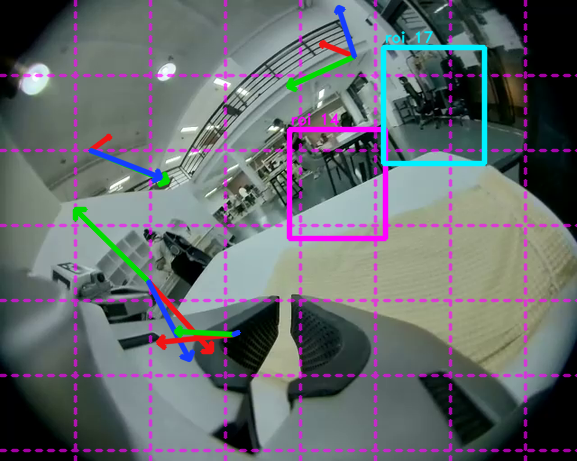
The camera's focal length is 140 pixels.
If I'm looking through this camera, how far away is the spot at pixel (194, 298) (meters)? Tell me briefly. Approximately 0.51 m.
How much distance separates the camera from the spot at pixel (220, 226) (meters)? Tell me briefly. The camera is 3.95 m from the spot at pixel (220, 226).
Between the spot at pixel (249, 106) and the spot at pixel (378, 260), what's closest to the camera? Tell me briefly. The spot at pixel (378, 260) is closer to the camera.
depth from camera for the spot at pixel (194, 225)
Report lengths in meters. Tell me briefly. It's 3.15 m away.
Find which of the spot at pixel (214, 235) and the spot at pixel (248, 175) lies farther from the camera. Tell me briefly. the spot at pixel (248, 175)
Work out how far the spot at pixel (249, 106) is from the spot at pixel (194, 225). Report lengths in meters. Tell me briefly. Approximately 3.79 m.
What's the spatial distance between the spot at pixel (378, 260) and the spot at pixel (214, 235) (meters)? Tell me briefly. Straight line: 3.62 m.
